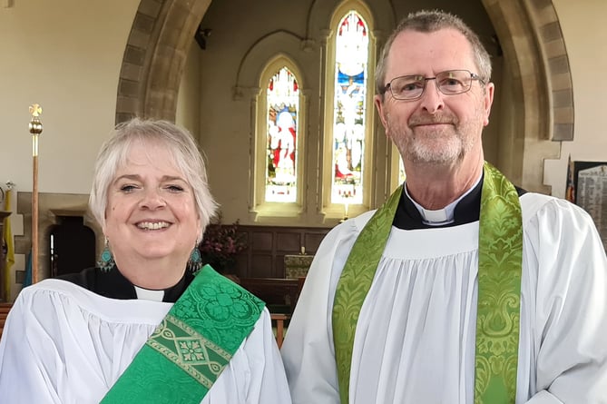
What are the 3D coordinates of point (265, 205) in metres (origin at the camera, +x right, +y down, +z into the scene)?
(-0.65, 0.06, 9.95)

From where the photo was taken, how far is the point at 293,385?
1.63 meters

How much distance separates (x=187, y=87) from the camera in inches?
349

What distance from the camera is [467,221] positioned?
64.2 inches

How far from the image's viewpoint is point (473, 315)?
4.94ft

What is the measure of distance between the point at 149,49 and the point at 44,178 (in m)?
1.82

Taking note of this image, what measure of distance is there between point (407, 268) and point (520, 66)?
5.86 metres

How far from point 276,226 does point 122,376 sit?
26.5ft

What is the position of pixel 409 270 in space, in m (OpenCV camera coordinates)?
(0.29, 0.19, 1.59)

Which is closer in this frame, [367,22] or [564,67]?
[564,67]

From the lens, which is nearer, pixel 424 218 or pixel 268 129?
pixel 424 218

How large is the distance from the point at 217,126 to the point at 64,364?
8.58m

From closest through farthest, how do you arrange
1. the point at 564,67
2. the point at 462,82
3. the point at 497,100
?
the point at 462,82 → the point at 564,67 → the point at 497,100

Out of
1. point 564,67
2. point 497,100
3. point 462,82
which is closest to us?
point 462,82

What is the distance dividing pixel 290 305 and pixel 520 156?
3.15 m

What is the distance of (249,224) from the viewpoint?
380 inches

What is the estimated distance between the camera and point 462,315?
150 cm

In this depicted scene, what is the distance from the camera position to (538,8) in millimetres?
6484

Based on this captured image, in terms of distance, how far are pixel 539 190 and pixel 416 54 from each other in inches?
224

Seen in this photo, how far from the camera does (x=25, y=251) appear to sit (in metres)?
6.48

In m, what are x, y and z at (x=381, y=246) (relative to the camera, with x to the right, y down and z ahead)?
(0.23, 0.13, 1.70)

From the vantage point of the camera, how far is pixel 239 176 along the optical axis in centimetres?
977
